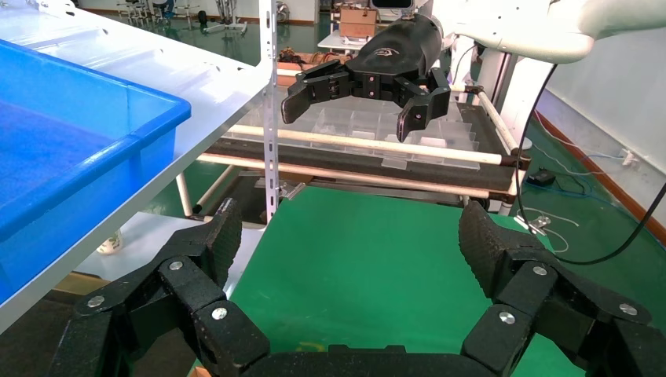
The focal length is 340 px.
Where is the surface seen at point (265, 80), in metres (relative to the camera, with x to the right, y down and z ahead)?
(-0.135, -0.222, 0.676)

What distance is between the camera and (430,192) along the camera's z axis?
3.447 feet

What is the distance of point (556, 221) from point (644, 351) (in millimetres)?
2585

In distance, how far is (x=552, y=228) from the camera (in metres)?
2.178

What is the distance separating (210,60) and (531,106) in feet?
4.750

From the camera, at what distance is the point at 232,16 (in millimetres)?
5261

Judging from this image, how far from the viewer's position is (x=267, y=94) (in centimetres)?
70.1

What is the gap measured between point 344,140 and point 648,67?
262.4 cm

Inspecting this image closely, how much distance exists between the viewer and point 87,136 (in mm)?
374

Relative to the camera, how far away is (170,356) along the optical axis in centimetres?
51.2

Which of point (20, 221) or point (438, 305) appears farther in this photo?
point (438, 305)

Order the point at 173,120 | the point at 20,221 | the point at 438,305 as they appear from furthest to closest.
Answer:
the point at 438,305
the point at 173,120
the point at 20,221

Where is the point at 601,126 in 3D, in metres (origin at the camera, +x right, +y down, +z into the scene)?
(2.123, -0.523, 2.687)

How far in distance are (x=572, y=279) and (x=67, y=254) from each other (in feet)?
1.023

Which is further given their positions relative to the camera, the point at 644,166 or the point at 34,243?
the point at 644,166

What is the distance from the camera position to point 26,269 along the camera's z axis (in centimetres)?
22.6

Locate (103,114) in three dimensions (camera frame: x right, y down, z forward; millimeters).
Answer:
(-274, -93, 403)

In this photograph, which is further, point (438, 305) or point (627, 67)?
point (627, 67)

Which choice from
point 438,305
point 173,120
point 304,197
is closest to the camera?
point 173,120

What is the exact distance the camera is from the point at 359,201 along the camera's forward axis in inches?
33.54

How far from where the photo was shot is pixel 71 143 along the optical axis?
0.358m

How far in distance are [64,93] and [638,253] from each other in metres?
2.744

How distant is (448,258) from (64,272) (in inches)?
25.12
